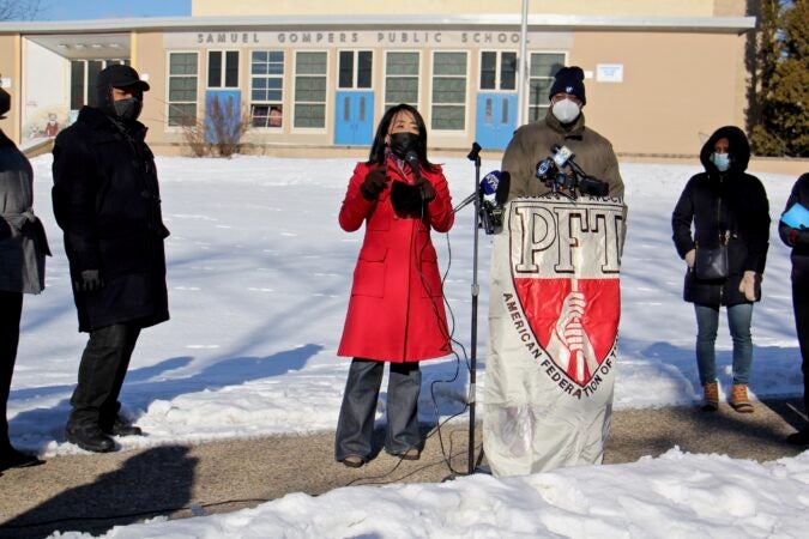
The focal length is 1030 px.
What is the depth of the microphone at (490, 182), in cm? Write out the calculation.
Opposite edges: (491, 171), (491, 195)
Real size across the line of sight: about 11.6 cm
Apparent size = 195 - 171 = 24 px
Depth = focal length * real size / apparent size = 1030 * 11.6 / 24 = 497.8 cm
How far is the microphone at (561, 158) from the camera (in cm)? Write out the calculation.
Opposite edges: (554, 146), (569, 162)
Real size across the line of sight: about 10.9 cm
Apparent size = sqrt((569 - 554)^2 + (162 - 146)^2) = 22 px
Depth = focal length * real size / apparent size = 1030 * 10.9 / 22 = 510.3 cm
